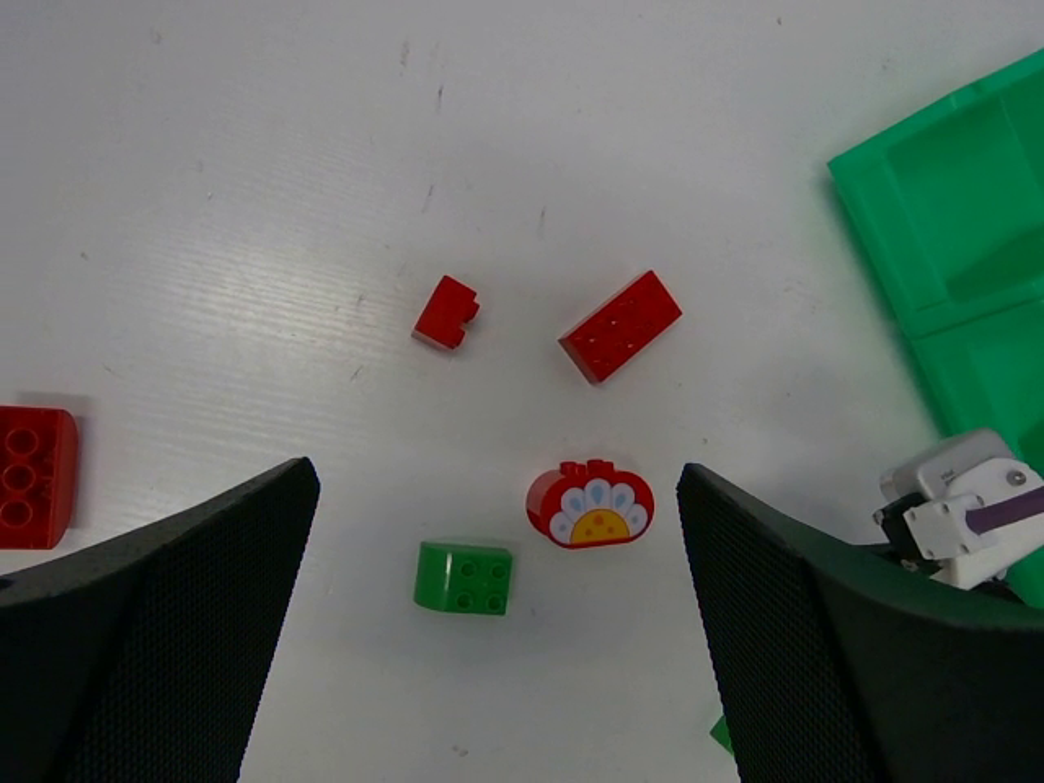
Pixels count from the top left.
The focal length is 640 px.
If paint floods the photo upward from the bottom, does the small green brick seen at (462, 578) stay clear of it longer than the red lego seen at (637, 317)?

no

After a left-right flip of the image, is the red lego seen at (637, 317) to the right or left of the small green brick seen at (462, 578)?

left

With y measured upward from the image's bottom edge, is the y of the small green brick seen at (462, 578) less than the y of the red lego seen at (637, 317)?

yes

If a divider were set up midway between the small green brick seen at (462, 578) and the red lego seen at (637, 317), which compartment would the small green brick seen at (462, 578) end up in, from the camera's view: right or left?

left

